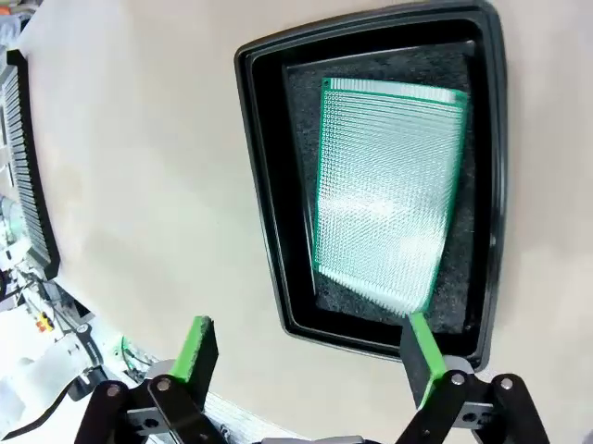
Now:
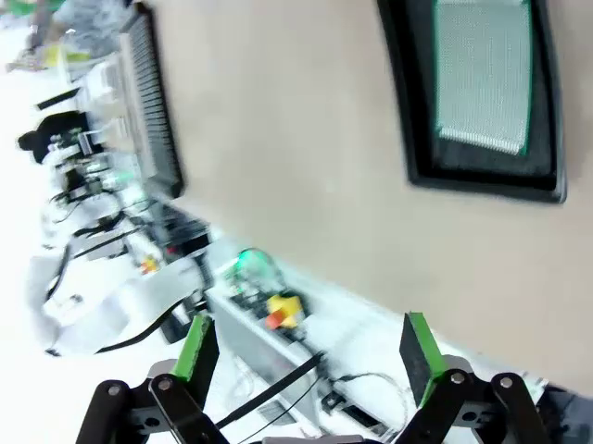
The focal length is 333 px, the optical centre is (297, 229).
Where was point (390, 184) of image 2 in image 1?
[262, 312]
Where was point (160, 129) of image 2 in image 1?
[31, 201]
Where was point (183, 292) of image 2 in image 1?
[74, 373]
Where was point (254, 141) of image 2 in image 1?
[115, 236]
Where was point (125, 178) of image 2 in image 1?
[15, 228]
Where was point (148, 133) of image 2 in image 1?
[22, 201]
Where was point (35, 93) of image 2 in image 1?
out of view
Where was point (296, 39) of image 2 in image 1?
[149, 125]
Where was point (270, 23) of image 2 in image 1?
[123, 101]
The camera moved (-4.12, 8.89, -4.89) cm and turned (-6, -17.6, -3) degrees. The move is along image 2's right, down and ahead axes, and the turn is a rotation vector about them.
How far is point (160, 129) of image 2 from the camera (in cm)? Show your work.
Same point in image 1: (31, 201)
Lens distortion: too large to triangulate
Depth ≈ 71.9 cm
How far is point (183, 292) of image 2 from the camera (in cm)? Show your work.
Same point in image 1: (74, 373)
Lens distortion: too large to triangulate
Depth ≈ 93.8 cm
